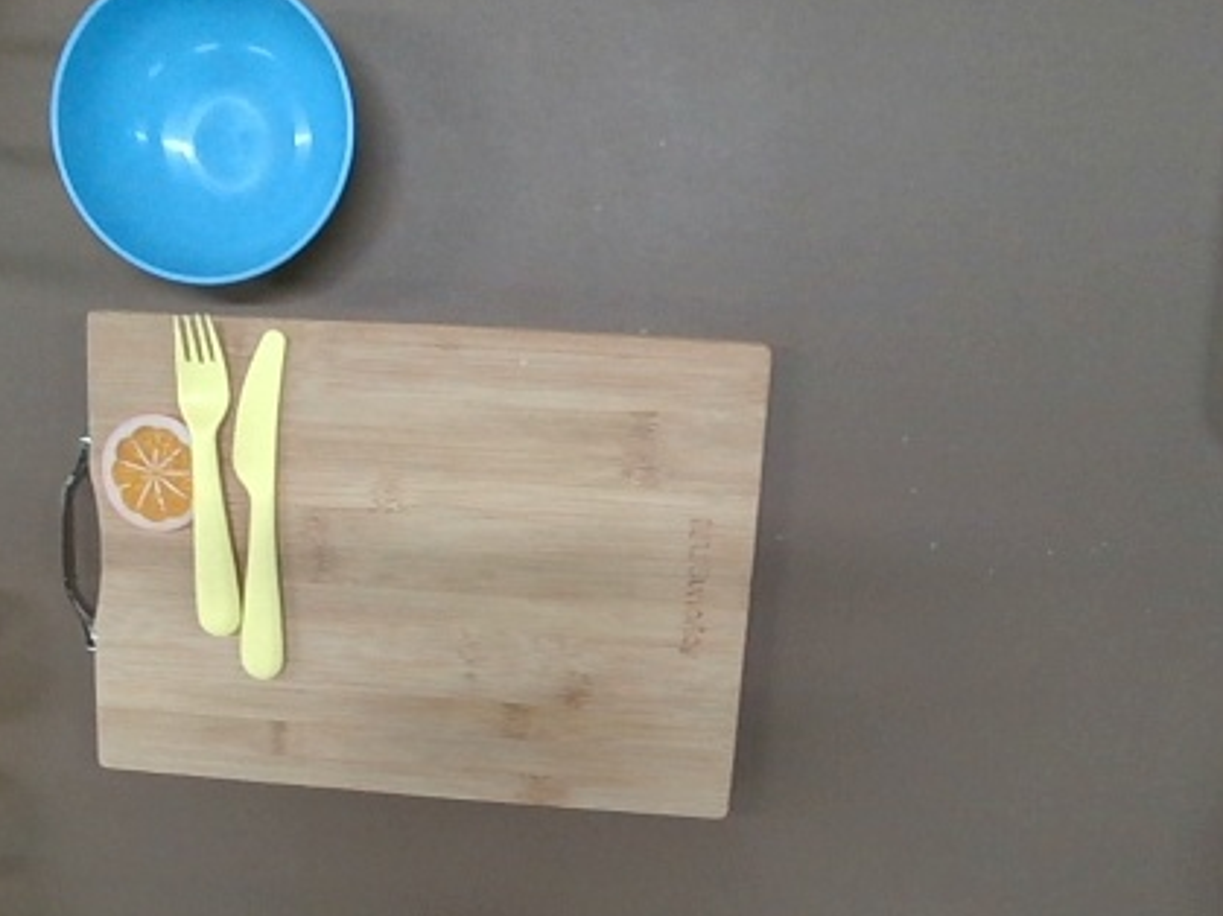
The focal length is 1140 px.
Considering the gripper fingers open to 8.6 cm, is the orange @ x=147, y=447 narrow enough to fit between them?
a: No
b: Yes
b
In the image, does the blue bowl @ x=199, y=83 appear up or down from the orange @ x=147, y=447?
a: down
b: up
b
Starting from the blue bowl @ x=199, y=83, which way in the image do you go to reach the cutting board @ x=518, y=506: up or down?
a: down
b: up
a
